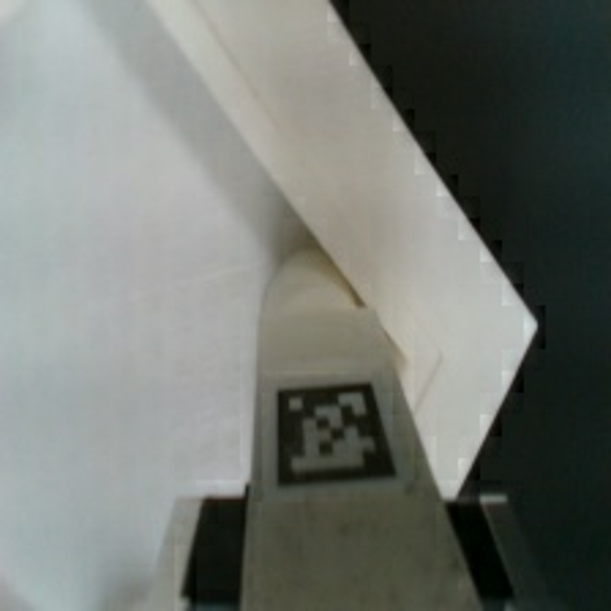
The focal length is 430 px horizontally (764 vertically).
Operator: How far is the spot at (186, 102) from where the picture was taken, in centimeters?
Robot: 13.1
Operator: How far is the spot at (415, 135) from where the picture was taken, in centimeters?
Robot: 14.0
Operator: How far is the spot at (64, 184) from where the picture was taken, in centimeters?
Robot: 13.2
Operator: How far is the spot at (394, 77) from where the picture was taken, in centimeters?
Robot: 13.7
Operator: How far is the spot at (260, 271) from where the picture was taken, in centimeters?
Robot: 14.2
